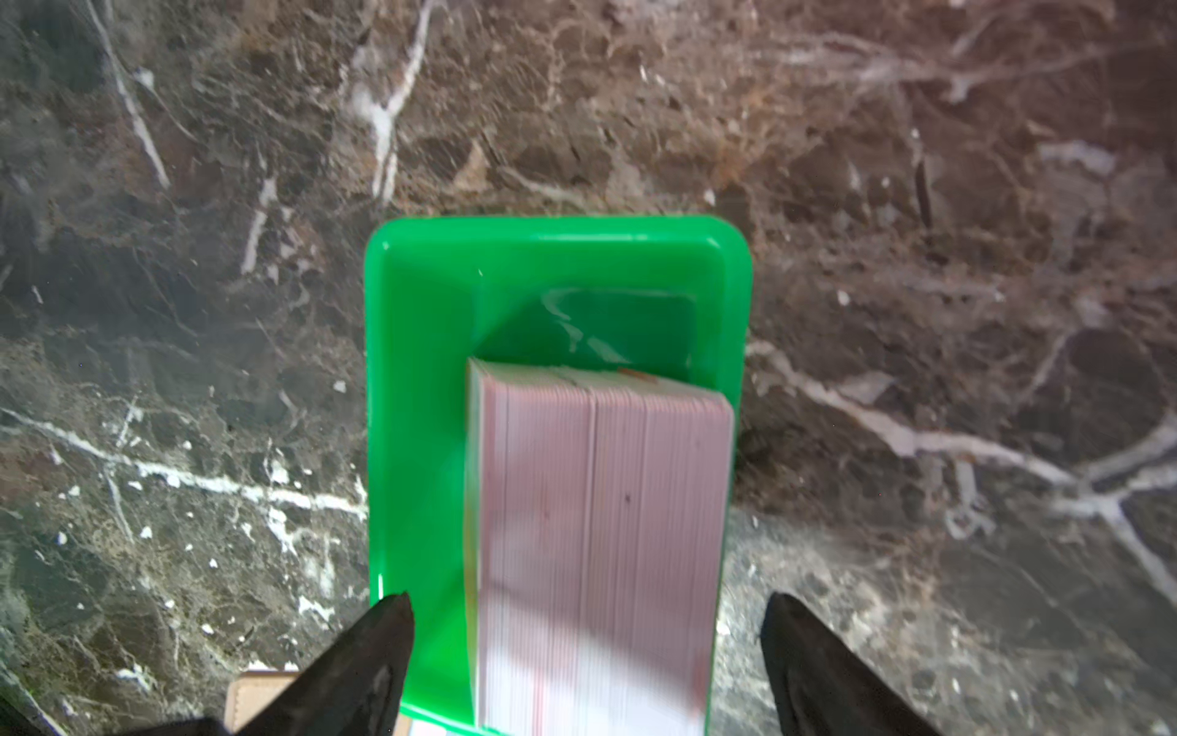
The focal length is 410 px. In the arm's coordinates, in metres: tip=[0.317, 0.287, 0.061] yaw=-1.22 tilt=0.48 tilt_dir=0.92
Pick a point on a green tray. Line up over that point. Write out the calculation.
Green tray: at (582, 292)
Going straight down, the gripper lands at: (585, 614)
Offset right in the picture ≈ -0.013 m
Offset up in the picture ≈ 0.073 m
Picture right, in the arm's axes = (cos(yaw), sin(yaw)) = (cos(-1.22), sin(-1.22)) = (0.344, -0.939)
Picture up, in the arm's axes = (-sin(yaw), cos(yaw)) = (0.939, 0.344)
Move = offset right * picture right + offset up * picture up = -0.013 * (0.344, -0.939) + 0.073 * (0.939, 0.344) = (0.064, 0.037) m
Goal = tip + move = (0.317, 0.287) + (0.064, 0.037) = (0.381, 0.324) m
Length of the move = sqrt(0.064^2 + 0.037^2) = 0.074 m
Lined up to begin with (within 0.02 m)? 0.074 >= 0.02, so no
